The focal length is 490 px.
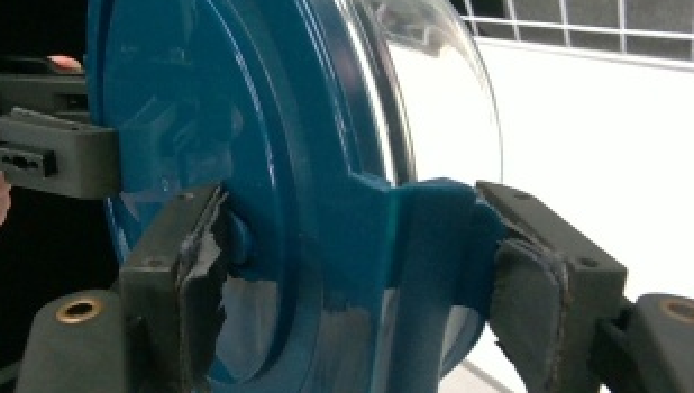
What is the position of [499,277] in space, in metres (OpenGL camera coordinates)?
(0.025, -0.013, -0.083)

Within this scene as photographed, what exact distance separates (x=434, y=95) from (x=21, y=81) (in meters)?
0.188

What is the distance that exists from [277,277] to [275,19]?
0.045m

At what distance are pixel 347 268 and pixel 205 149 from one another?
45mm

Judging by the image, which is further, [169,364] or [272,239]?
[272,239]

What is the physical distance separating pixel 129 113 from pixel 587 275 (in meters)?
0.138

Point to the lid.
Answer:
[216,104]

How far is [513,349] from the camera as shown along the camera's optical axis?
8.2cm

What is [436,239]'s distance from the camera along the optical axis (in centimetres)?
7.3

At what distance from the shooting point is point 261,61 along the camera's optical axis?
8.4 centimetres

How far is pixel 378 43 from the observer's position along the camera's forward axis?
80mm

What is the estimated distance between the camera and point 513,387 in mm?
334

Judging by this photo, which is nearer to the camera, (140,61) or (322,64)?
(322,64)

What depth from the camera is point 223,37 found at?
3.50 inches

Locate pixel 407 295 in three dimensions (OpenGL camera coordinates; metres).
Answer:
(0.009, -0.015, -0.074)

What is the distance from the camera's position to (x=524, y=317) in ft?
0.255

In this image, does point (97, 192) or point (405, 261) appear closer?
point (405, 261)

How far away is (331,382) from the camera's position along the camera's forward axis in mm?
84
